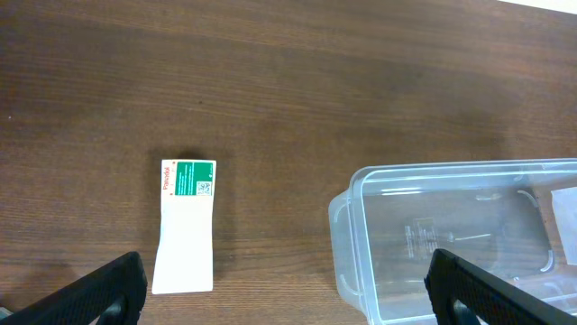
object width the green label at (193, 171): 0.033 m.
larger camera distance the green label at (193, 171) or the container at (467, 208): The container.
range the green label at (193, 171) to the container at (467, 208): 0.329 m.
